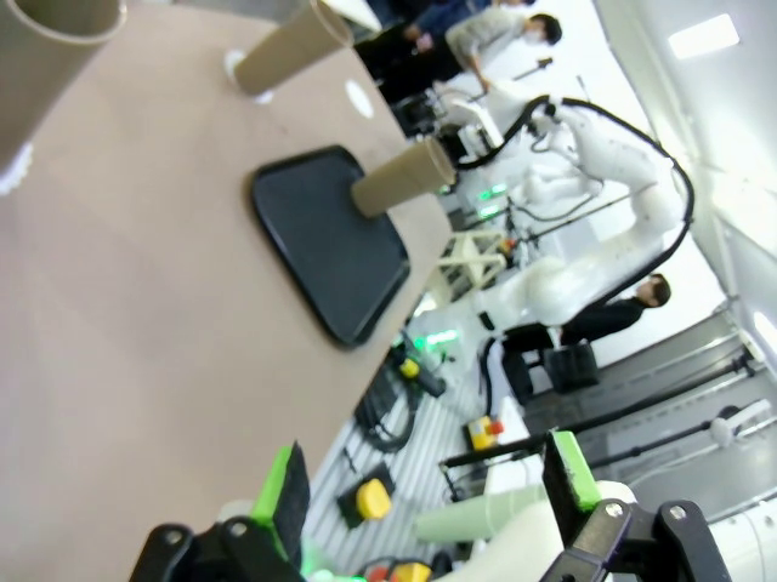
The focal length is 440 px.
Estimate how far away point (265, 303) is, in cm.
46.7
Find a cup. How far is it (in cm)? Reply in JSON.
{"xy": [421, 169], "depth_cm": 66.9}
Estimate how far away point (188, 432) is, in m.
0.326
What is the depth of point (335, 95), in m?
0.843
